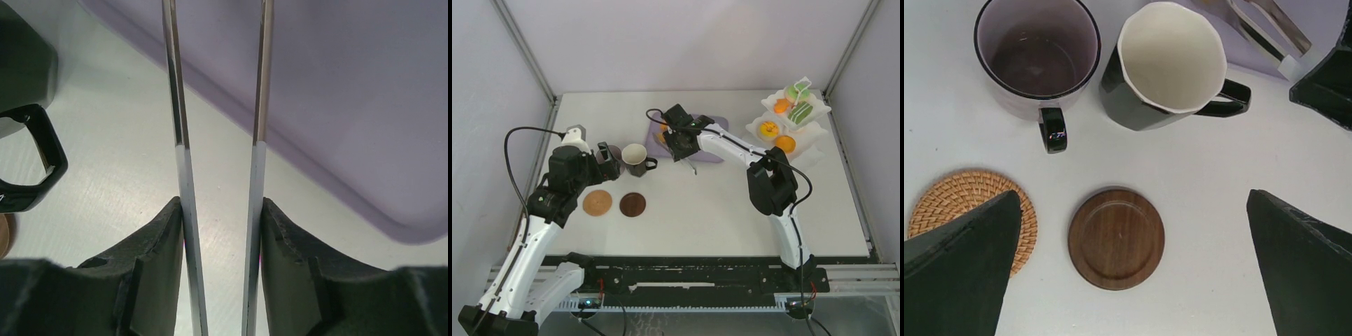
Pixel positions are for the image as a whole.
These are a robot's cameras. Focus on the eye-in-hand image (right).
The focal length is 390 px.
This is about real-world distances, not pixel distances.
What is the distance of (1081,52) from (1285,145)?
0.24 m

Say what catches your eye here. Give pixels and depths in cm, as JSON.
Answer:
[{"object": "glossy round mauve mug", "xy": [1037, 49], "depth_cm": 35.3}, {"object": "pale woven rattan coaster", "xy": [957, 201], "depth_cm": 32.5}, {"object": "smooth dark wooden coaster", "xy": [1117, 238], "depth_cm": 35.5}]

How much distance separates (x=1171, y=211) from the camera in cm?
37.7

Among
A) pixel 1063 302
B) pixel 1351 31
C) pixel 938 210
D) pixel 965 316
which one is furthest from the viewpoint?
pixel 1063 302

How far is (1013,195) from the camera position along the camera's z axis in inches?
5.68

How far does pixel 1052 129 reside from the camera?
0.28 meters

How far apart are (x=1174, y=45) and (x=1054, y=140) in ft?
0.40

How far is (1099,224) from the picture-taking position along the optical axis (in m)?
0.35

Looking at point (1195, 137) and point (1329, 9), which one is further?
point (1329, 9)

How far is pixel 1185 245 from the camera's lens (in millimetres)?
377

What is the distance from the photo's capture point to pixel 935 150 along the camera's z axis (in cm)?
32.8

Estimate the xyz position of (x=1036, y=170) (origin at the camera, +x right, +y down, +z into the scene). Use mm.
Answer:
(-81, 2, 348)

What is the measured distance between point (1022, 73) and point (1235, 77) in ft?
0.72

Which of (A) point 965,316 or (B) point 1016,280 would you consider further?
(B) point 1016,280

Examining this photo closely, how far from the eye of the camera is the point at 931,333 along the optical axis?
8.8 cm

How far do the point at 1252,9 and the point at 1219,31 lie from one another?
4.8cm

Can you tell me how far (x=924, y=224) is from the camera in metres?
0.32

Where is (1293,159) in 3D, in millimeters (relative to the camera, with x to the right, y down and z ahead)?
(182, -9, 420)
